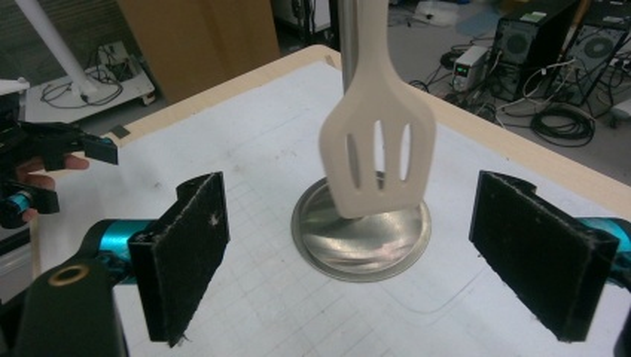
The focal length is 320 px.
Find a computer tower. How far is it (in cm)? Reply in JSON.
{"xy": [597, 40], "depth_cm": 126.9}
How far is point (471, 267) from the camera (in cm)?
29.8
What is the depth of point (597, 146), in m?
1.289
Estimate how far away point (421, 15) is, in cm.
239.3
